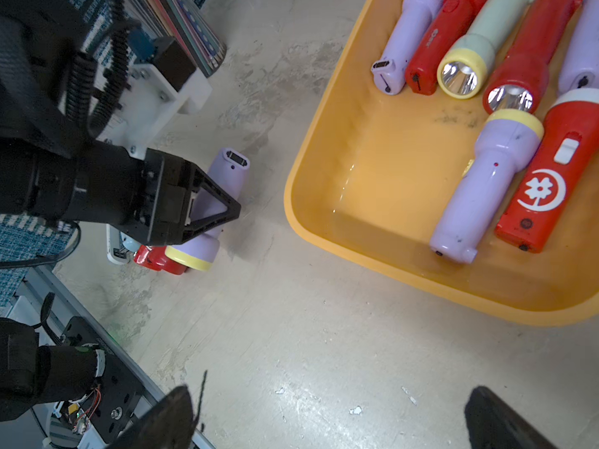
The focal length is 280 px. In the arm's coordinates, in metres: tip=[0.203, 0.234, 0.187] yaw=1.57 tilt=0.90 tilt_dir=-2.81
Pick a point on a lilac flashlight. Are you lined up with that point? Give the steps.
Lilac flashlight: at (510, 136)
Going straight down, the gripper lands at: (408, 382)
Offset right in the image ≈ 0.104 m
Offset up in the image ≈ 0.177 m
Image right, in the arm's axes = (cos(yaw), sin(yaw)) = (cos(1.57), sin(1.57)) = (0.001, 1.000)
Image up, in the arm's axes = (-sin(yaw), cos(yaw)) = (-1.000, 0.001)
Move = offset right × image right + offset up × image up = 0.104 × (0.001, 1.000) + 0.177 × (-1.000, 0.001) = (-0.177, 0.104) m
Goal = tip + move = (0.203, 0.234) + (-0.177, 0.104) = (0.026, 0.338) m
Distance to move = √((-0.177)² + 0.104²) = 0.205 m
Lined up (within 0.02 m)? 0.205 ≥ 0.02, so no
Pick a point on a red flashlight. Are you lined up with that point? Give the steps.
Red flashlight: at (586, 114)
Going straight down, the gripper lands at: (408, 382)
Offset right in the image ≈ 0.156 m
Offset up in the image ≈ 0.181 m
Image right, in the arm's axes = (cos(yaw), sin(yaw)) = (cos(1.57), sin(1.57)) = (0.001, 1.000)
Image up, in the arm's axes = (-sin(yaw), cos(yaw)) = (-1.000, 0.001)
Move = offset right × image right + offset up × image up = 0.156 × (0.001, 1.000) + 0.181 × (-1.000, 0.001) = (-0.181, 0.156) m
Goal = tip + move = (0.203, 0.234) + (-0.181, 0.156) = (0.022, 0.390) m
Distance to move = √((-0.181)² + 0.156²) = 0.239 m
Lined up (within 0.02 m)? 0.239 ≥ 0.02, so no
